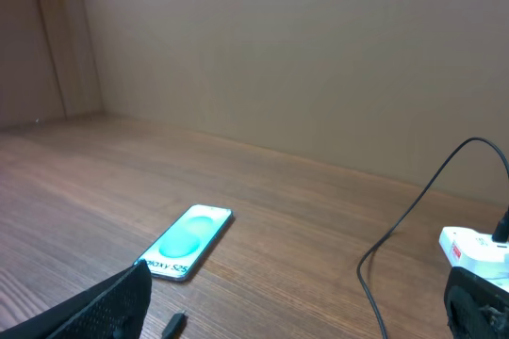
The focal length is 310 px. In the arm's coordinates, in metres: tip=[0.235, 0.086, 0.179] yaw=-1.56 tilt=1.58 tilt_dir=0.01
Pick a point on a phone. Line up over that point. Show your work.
Phone: at (188, 239)
Spot straight below the gripper: below the image
Error right in the image ≈ -0.131 m
Error up in the image ≈ 0.251 m
Image right, in the arm's axes = (cos(yaw), sin(yaw)) = (cos(-1.56), sin(-1.56)) = (0.011, -1.000)
Image up, in the arm's axes = (-sin(yaw), cos(yaw)) = (1.000, 0.011)
Move = error right × image right + error up × image up = -0.131 × (0.011, -1.000) + 0.251 × (1.000, 0.011) = (0.250, 0.134) m
Target = tip + move = (0.235, 0.086) + (0.250, 0.134) = (0.485, 0.220) m
Length of the move = √(0.250² + 0.134²) = 0.284 m
Lined up already (within 0.02 m)? 0.284 ≥ 0.02, so no
